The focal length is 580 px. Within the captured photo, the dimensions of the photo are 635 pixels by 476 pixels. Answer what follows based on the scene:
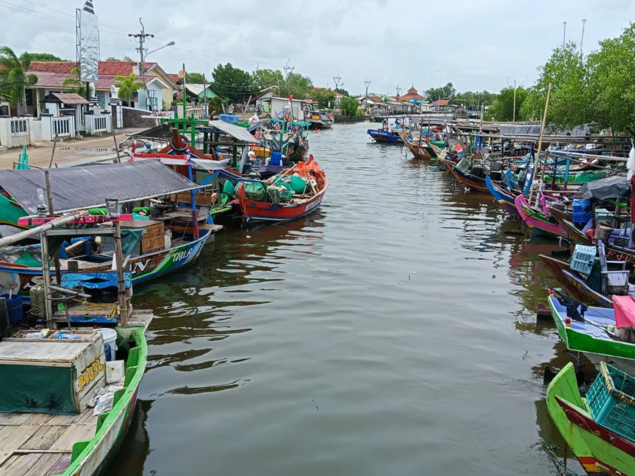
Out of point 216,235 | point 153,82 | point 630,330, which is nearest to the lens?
point 630,330

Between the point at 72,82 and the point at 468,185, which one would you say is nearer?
the point at 468,185

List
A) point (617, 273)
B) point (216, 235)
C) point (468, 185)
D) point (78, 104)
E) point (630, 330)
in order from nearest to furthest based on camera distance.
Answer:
point (630, 330), point (617, 273), point (216, 235), point (468, 185), point (78, 104)

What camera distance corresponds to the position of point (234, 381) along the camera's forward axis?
944cm

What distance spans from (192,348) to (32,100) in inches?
1369

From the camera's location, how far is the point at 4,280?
35.1 ft

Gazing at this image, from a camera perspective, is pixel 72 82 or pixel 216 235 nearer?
pixel 216 235

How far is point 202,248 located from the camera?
644 inches

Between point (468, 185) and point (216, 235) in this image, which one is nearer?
point (216, 235)

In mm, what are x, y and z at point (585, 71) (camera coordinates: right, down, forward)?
(11274, -6992, 24245)

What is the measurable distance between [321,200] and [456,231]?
607cm

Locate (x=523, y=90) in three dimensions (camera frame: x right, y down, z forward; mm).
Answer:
(19431, -13883, 54447)

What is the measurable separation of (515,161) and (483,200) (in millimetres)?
5167

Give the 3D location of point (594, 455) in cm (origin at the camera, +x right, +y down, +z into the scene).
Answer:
(319, 251, 665)

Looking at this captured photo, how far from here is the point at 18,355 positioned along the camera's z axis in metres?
7.10

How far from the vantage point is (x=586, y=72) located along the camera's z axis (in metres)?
24.2

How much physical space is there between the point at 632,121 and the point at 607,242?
10.4 m

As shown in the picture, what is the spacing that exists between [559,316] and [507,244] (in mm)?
10098

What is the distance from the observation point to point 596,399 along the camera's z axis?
6.84 meters

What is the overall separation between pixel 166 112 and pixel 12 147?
16368 millimetres

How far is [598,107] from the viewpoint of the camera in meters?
22.6

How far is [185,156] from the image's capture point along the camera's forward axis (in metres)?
17.5

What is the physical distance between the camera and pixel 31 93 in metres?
38.8
